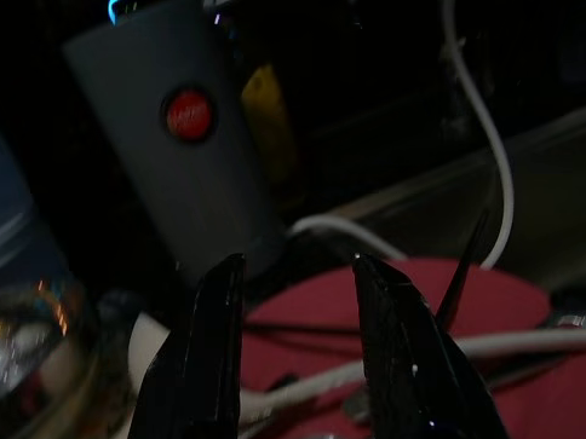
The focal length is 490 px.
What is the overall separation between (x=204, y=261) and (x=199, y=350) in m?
0.353

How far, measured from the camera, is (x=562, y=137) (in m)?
0.612

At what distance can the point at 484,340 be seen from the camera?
0.246 metres

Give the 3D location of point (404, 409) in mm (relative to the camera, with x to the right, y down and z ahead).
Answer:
(17, 28, 73)

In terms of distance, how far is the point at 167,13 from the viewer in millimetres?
345

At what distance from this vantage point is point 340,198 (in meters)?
0.568

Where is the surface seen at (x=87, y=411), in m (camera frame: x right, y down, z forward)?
(-0.124, 0.117, 0.284)

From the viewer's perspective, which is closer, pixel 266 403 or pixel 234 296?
pixel 234 296

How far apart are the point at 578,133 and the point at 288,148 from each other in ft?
1.197

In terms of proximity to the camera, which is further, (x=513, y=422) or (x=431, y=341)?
(x=513, y=422)

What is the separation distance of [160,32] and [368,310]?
1.024ft

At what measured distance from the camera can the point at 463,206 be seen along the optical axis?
1.946 ft

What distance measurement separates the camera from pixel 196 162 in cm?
38.1

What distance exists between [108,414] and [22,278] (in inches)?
6.57

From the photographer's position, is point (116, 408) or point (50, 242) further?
point (50, 242)

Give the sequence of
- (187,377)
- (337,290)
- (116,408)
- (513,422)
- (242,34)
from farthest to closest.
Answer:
(242,34) > (337,290) > (116,408) > (513,422) > (187,377)

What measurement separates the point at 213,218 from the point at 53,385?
18.7 cm

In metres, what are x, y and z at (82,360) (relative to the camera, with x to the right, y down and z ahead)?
(-0.121, 0.082, 0.270)

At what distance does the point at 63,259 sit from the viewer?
0.462m

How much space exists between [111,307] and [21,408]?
19.0 centimetres

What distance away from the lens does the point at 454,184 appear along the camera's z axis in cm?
58.0

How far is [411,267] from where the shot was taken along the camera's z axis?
35.8 centimetres

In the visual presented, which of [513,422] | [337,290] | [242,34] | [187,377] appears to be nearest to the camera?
[187,377]
